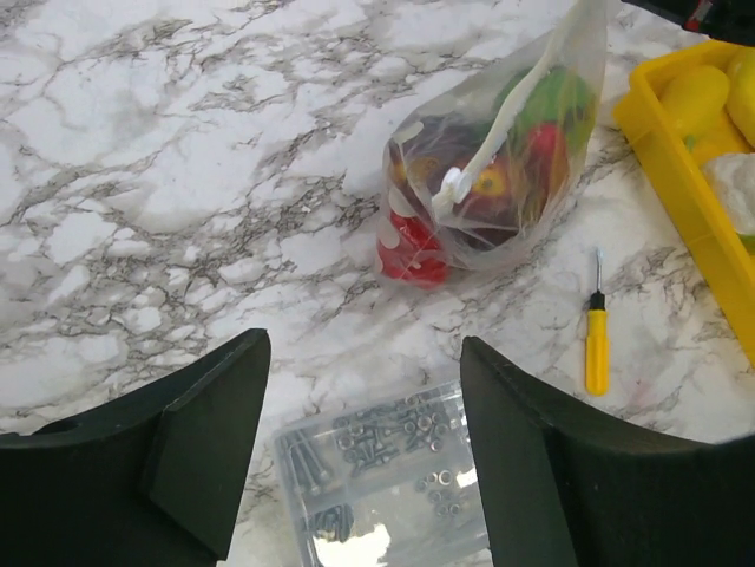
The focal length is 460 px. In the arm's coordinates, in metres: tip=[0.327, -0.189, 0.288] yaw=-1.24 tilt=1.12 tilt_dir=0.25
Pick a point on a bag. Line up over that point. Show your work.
Bag: pixel (454, 156)
Where the gripper would land: (326, 383)
Error right in the picture ≈ 0.075 m
Error up in the picture ≈ 0.142 m
Picture right, in the arm's axes = (cos(yaw), sin(yaw)) = (cos(-1.24), sin(-1.24)) = (0.325, -0.946)
Picture up, in the arm's axes = (-sin(yaw), cos(yaw)) = (0.946, 0.325)
Move = error right × picture right + error up × picture up = 0.075 × (0.325, -0.946) + 0.142 × (0.946, 0.325) = (0.159, -0.025) m
Target = tip + move = (0.327, -0.189) + (0.159, -0.025) = (0.486, -0.214) m
Length of the move = √(0.159² + (-0.025)²) = 0.161 m
Lined up to begin with (within 0.02 m)? 0.161 ≥ 0.02, so no
